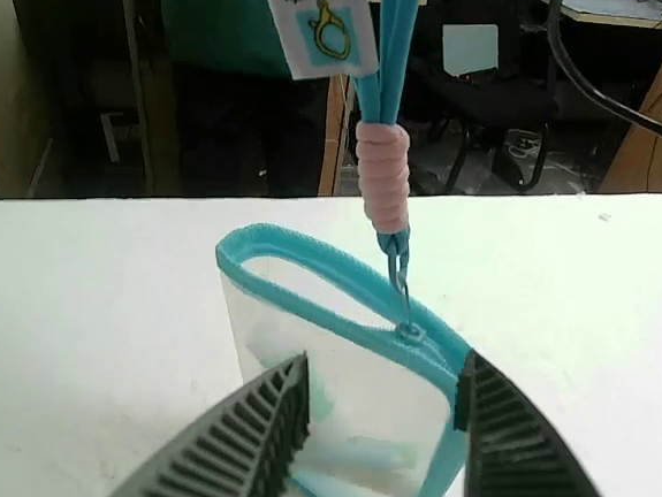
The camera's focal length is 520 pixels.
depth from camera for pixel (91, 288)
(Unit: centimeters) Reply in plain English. Along the camera's viewing axis, pixel (91, 288) is 44.8 centimeters out.
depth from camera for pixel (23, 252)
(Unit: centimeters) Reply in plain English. Along the camera's viewing axis, pixel (23, 252) is 47.0 centimeters out.
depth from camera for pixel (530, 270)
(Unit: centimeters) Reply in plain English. Along the camera's viewing axis, pixel (530, 270) is 52.5 centimeters out.
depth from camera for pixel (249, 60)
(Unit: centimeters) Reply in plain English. Along the camera's viewing axis, pixel (249, 60) is 105.5 centimeters out.
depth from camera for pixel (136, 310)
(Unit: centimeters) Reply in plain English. Along the camera's viewing axis, pixel (136, 310) is 43.4 centimeters out.
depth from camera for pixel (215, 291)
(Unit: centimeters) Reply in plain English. Along the camera's viewing axis, pixel (215, 291) is 45.9 centimeters out.
